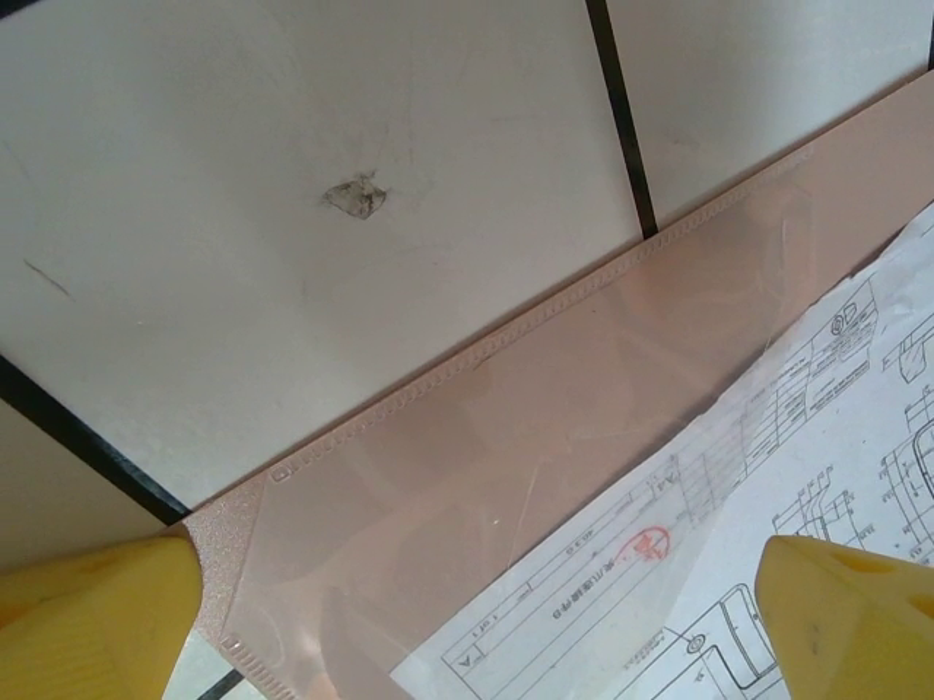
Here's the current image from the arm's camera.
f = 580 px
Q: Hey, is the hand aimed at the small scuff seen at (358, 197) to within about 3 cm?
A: No.
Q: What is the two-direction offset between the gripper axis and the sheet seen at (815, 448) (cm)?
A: 11.7 cm to the right; 4.3 cm down.
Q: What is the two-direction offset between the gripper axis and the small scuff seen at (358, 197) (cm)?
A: 1.7 cm to the left; 5.5 cm up.
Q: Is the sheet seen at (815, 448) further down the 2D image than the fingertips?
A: No.
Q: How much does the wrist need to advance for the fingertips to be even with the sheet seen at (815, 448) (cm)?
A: Roughly 9.2 cm.
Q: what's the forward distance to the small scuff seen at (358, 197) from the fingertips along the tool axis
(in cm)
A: Roughly 1.8 cm.
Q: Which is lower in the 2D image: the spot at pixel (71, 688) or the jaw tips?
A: The spot at pixel (71, 688).
